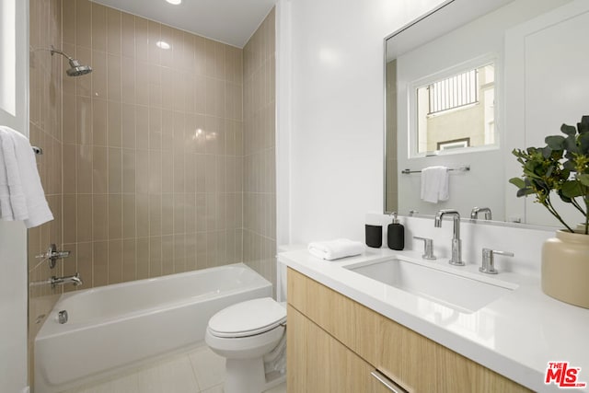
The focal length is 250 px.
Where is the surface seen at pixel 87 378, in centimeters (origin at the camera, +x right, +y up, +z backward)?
(-127, -112, -155)

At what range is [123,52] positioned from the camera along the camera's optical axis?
2.19 m

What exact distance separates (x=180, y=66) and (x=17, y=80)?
56.7 inches

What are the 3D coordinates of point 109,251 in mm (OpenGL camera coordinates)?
(-1591, -476, -2170)

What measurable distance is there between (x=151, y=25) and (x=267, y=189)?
1.83 metres

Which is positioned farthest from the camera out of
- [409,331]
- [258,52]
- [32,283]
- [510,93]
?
[258,52]

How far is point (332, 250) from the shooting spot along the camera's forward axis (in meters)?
1.03

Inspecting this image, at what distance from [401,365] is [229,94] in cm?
274

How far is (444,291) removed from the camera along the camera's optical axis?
2.94 ft

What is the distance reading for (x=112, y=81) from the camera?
215 centimetres

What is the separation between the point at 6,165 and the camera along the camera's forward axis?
0.88 meters

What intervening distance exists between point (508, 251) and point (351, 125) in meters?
0.92

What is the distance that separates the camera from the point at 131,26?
2.21 m

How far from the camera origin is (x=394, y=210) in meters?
1.22

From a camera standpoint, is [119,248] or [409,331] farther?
[119,248]

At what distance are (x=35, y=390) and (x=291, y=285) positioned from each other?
5.33ft

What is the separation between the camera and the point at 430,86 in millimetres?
1127

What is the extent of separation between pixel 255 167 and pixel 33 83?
157 centimetres

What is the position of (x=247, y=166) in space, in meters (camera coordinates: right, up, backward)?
(-0.51, 0.33, -2.70)

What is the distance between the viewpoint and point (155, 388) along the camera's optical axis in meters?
1.52

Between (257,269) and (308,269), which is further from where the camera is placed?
(257,269)

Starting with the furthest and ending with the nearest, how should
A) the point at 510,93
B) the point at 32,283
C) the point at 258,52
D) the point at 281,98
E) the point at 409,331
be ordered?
the point at 258,52 → the point at 281,98 → the point at 32,283 → the point at 510,93 → the point at 409,331

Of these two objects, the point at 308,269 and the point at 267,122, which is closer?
the point at 308,269
